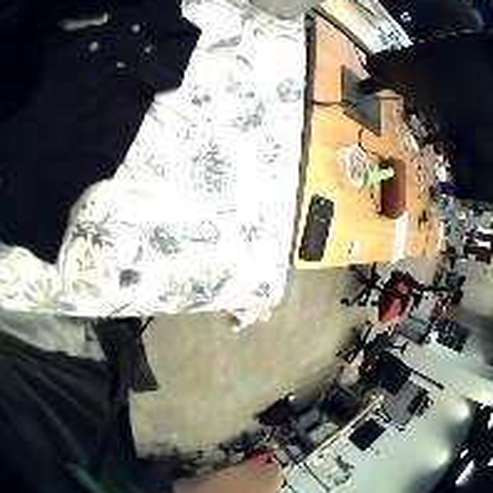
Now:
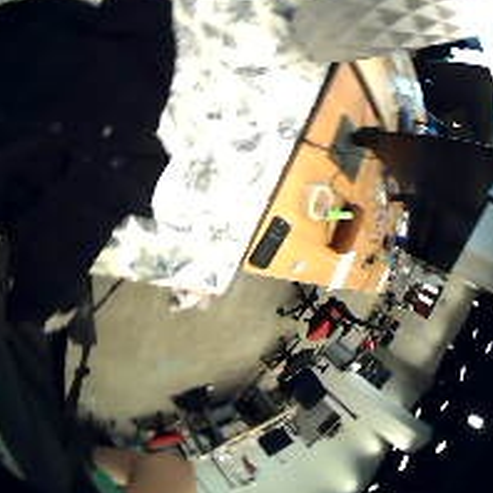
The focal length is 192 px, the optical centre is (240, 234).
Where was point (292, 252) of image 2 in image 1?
[343, 232]
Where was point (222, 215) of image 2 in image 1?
[251, 210]
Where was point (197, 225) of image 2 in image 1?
[225, 229]
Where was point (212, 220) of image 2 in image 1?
[241, 219]
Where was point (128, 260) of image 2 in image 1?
[156, 293]
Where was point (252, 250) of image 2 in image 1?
[299, 242]
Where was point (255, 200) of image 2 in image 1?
[282, 182]
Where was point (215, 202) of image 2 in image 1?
[237, 197]
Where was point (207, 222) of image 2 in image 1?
[236, 223]
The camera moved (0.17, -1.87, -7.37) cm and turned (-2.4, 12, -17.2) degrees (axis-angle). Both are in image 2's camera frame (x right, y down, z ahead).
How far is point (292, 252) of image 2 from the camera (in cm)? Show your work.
In image 1: (343, 232)
Lens distortion: too large to triangulate
Depth ≈ 63.7 cm
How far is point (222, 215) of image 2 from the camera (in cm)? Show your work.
In image 1: (251, 210)
Lens distortion: small
Without the rotation = (251, 210) rotated by (2.4, -12, 17.2) degrees = (219, 200)
Disparity in y = 200 − 215 = -15 px
Pixels from centre = 200 − 234 = -34 px
Depth = (focal length × move down − pixels from centre × move ahead) ÷ disparity = (192 × (-1.87) − (-34) × (-7.37)) ÷ (-15) = (-359.04 − 250.58) ÷ (-15) = -609.62 ÷ (-15) = 40.6 cm
